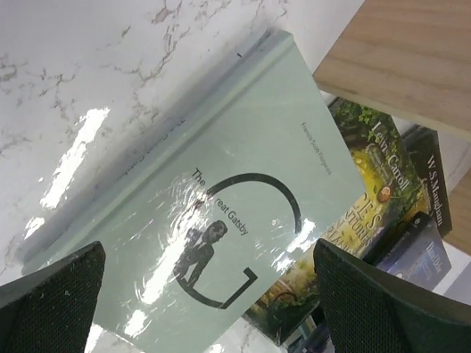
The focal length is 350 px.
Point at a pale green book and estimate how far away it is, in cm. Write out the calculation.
Location: (201, 227)
Opposite edges: (98, 324), (326, 107)
Size in the image = sqrt((326 - 98)^2 + (324 - 107)^2) = 315 px
Actual size ≈ 21.3 cm
Depth = focal length * actual size / size in the image = 350 * 21.3 / 315 = 23.7 cm
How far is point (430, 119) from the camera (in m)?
0.19
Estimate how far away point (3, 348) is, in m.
0.08
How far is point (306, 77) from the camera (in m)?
0.23
